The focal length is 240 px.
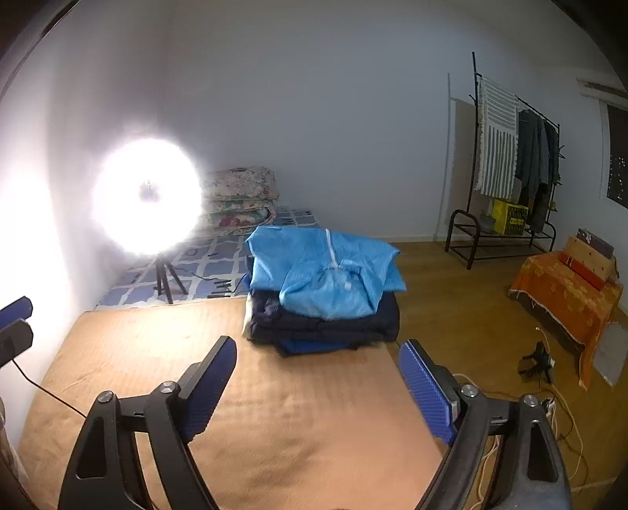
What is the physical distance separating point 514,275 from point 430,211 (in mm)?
871

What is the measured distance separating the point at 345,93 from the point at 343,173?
1.935ft

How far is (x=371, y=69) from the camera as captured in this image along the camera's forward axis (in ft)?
4.035

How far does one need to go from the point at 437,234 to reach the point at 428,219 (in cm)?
18.0

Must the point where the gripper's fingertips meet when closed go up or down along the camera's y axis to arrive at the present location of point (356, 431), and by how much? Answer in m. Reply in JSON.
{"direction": "down", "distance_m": 0.223}

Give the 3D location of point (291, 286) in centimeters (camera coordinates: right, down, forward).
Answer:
(-4.1, 3.0, 41.2)

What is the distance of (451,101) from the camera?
1.352 metres

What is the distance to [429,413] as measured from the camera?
7.8 centimetres

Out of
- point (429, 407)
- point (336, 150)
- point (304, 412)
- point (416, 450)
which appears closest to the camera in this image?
point (429, 407)

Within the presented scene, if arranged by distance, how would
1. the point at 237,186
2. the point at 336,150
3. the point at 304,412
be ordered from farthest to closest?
the point at 336,150
the point at 237,186
the point at 304,412

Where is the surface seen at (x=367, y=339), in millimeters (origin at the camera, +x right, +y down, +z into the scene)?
(101, 135, 443)

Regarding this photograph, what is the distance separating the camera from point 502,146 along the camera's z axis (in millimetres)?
1185

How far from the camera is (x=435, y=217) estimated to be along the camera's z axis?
181.0cm

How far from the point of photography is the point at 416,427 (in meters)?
0.308

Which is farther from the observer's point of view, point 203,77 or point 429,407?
point 203,77

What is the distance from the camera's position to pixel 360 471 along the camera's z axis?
254mm

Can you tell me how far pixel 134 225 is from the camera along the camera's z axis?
0.576 m

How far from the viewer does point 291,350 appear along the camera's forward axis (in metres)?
0.436

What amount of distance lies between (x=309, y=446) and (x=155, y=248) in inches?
27.15

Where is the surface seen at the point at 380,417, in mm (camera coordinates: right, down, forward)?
(109, 248, 338)

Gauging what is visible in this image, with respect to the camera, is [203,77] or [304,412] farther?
[203,77]

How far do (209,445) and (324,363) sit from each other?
0.890ft

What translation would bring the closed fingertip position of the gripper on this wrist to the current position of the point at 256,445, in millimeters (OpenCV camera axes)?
(-93, 239, 165)

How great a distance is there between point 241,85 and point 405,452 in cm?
184.6

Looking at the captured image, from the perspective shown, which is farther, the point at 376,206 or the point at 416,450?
the point at 376,206

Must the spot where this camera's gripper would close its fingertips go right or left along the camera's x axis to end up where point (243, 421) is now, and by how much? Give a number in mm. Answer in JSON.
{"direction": "left", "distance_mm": 123}

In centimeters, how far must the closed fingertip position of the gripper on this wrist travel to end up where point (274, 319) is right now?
28.6
